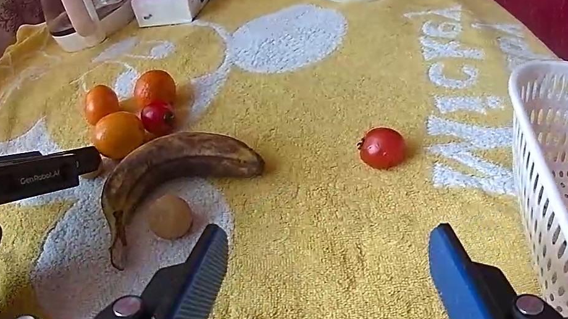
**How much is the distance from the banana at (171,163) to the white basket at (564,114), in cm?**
26.1 centimeters

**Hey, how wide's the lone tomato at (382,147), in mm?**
31 millimeters

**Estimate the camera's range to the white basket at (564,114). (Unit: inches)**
8.1 inches

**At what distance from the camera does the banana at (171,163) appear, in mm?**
243 millimeters

